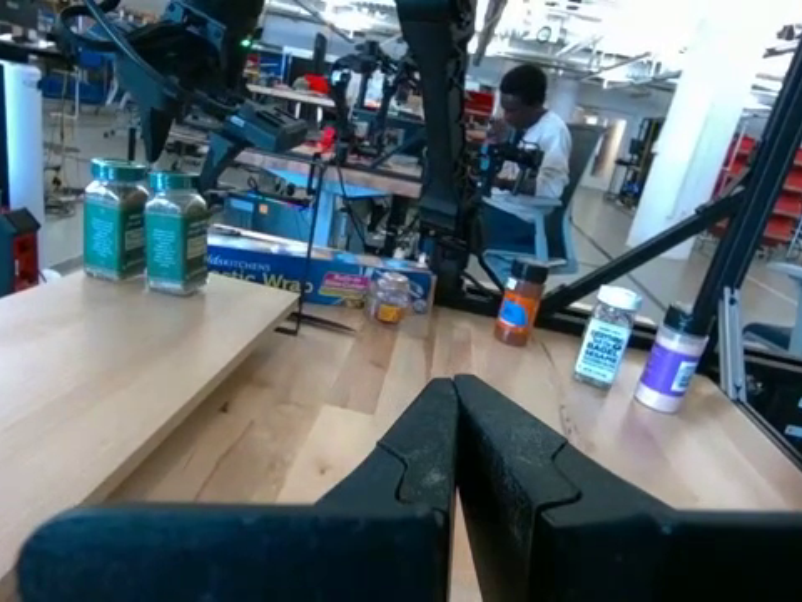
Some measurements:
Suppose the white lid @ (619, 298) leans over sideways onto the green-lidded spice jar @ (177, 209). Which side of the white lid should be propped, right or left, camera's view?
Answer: Left
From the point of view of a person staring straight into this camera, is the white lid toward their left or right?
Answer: Left
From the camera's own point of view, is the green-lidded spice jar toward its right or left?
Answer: Left
